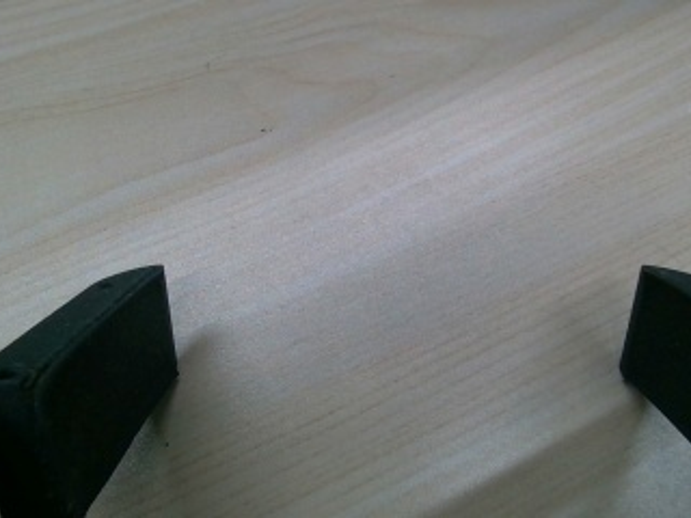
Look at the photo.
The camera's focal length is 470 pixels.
Assess if the spot at pixel (607, 87) is at a larger distance from the camera than the spot at pixel (689, 462).
a: No
b: Yes
b
Tell me the distance from the viewpoint to the spot at pixel (359, 391).
a: 10 cm
b: 5 cm
a
Judging by depth only, is the spot at pixel (124, 85) nearer to the viewer than the spot at pixel (217, 296)?
a: No
b: Yes
a
Give the depth of the spot at pixel (471, 152) relative to the camera.
a: 12 cm
b: 6 cm
c: 3 cm
a
